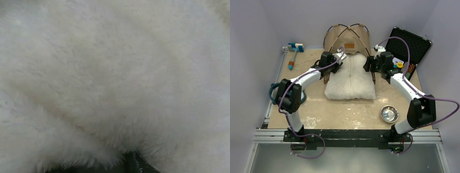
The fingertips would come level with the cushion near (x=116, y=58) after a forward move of 1.7cm.
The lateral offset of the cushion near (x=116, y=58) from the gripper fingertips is 1.0cm to the right.
